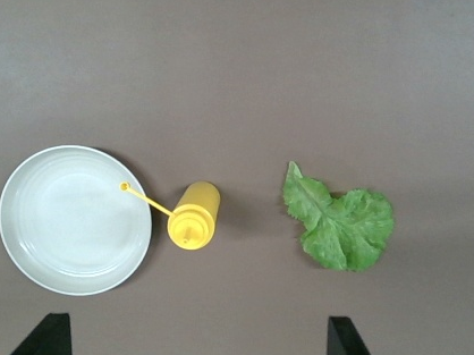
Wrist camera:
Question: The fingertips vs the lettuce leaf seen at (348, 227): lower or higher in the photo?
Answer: Lower.

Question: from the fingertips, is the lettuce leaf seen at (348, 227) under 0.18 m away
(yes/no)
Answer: No.

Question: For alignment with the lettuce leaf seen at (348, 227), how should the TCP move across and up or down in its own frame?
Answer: Right by 0.165 m, down by 0.064 m.

